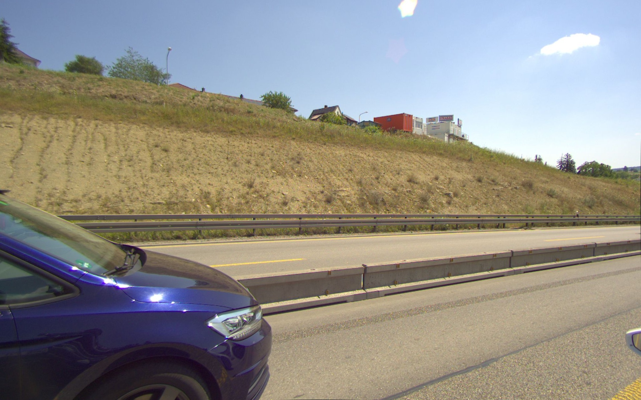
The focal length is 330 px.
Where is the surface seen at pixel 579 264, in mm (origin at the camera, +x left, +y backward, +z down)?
(-6328, -8108, 1484)

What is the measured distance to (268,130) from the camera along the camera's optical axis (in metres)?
26.0

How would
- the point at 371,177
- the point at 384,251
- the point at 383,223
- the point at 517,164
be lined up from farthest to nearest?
the point at 517,164, the point at 371,177, the point at 383,223, the point at 384,251

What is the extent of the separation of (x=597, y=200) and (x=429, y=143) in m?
22.9

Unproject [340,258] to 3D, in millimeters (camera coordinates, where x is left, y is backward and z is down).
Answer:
(-447, -8230, 1354)

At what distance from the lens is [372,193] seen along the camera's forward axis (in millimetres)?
22299

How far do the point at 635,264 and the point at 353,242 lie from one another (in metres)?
7.46

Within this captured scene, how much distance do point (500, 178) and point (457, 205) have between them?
13.2 metres

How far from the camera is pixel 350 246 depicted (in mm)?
10369

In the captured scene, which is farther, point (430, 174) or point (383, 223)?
point (430, 174)

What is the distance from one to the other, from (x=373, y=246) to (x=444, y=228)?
8397 millimetres

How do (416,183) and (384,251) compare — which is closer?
(384,251)

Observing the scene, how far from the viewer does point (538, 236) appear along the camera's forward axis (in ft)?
48.1

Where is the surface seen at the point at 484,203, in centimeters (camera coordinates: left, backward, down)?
(-1398, -2835, 8)

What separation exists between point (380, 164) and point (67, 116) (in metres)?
21.4

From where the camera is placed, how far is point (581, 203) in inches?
1483

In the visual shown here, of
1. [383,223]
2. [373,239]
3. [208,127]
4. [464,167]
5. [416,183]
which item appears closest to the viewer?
[373,239]

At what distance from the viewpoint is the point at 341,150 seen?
2739 centimetres

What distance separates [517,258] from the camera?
24.3 ft

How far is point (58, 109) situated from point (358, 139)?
2218 cm

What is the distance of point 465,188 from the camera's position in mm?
29853

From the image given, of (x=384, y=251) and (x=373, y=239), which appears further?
(x=373, y=239)

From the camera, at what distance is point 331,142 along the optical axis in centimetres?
2811
